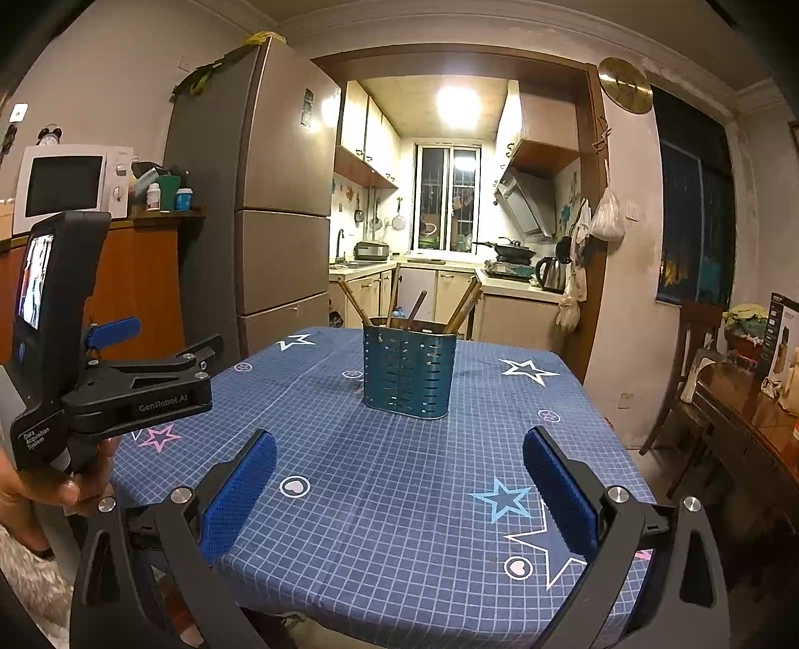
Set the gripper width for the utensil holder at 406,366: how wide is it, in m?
0.140 m
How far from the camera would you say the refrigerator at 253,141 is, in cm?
75.5 cm
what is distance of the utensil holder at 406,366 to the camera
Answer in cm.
46.3 cm
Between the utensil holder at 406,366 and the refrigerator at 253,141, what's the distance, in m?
0.878 m
